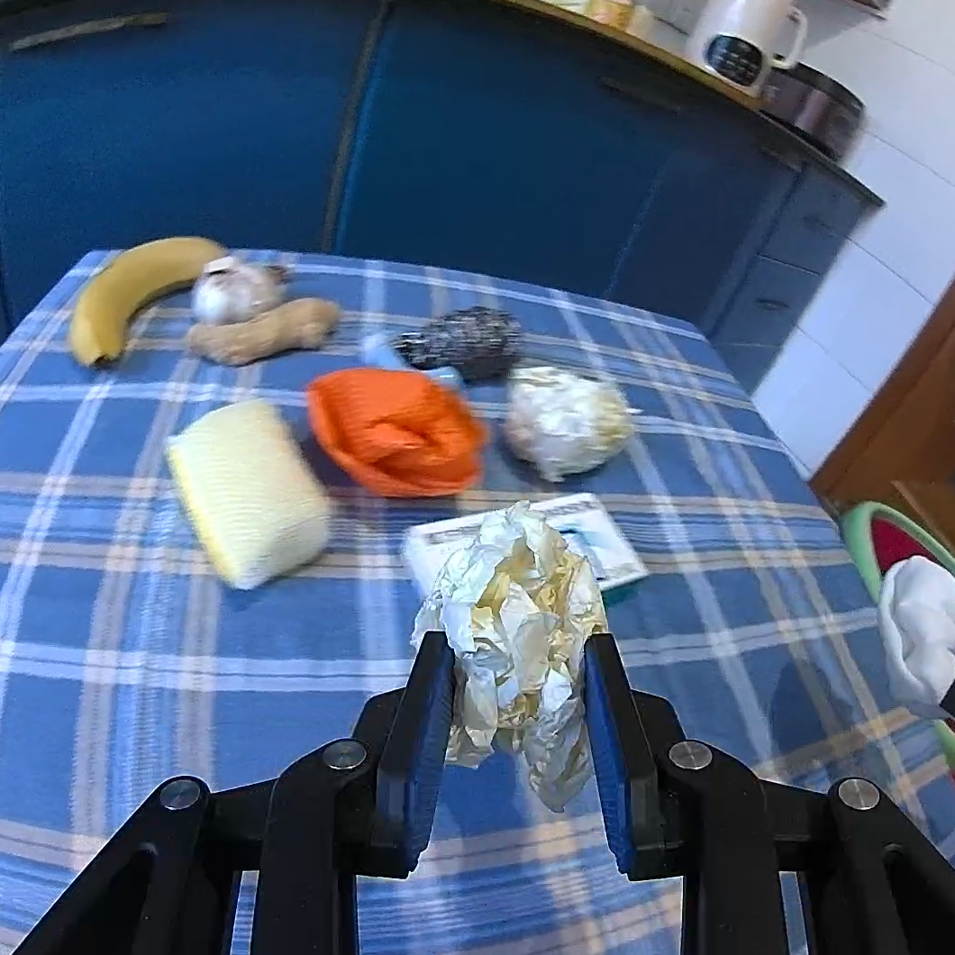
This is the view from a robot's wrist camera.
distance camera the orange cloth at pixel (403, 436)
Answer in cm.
20 cm
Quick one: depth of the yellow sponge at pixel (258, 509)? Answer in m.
0.19 m
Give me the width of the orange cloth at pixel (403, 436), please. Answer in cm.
5 cm
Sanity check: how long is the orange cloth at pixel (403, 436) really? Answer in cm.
7 cm
